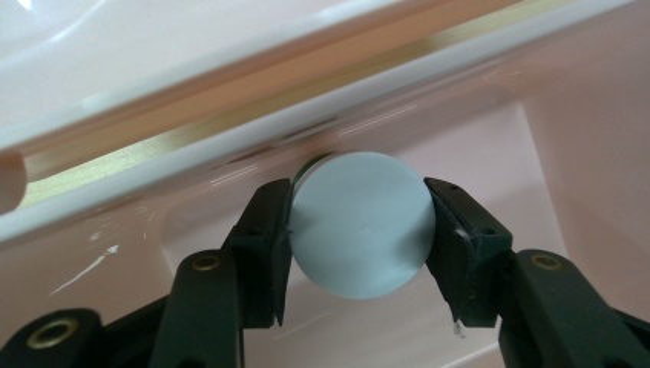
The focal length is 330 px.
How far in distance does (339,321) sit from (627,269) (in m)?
0.14

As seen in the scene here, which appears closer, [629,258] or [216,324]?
[216,324]

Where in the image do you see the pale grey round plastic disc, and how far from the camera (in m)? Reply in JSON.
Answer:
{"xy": [361, 226], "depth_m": 0.090}

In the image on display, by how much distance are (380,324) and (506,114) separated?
0.13 meters

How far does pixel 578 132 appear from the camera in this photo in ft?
0.51

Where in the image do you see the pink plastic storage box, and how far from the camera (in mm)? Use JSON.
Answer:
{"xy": [581, 115], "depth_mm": 151}

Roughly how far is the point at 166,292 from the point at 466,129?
17.7 cm

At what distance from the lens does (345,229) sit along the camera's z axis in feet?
0.29

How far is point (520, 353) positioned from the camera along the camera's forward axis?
67 mm

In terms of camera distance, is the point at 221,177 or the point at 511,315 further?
the point at 221,177

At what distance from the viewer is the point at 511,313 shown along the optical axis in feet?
0.23

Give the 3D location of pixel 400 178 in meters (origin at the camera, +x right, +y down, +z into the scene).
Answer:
(0.020, -0.002, 0.090)

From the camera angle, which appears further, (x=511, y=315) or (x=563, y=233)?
(x=563, y=233)

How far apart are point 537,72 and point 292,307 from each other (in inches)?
6.79

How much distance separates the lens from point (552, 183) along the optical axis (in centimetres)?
17.9

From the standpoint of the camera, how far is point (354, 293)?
0.09m

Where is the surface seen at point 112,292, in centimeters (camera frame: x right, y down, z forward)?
(-10.8, 5.5, 16.8)

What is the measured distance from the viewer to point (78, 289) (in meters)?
0.17

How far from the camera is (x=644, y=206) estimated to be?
0.454 ft
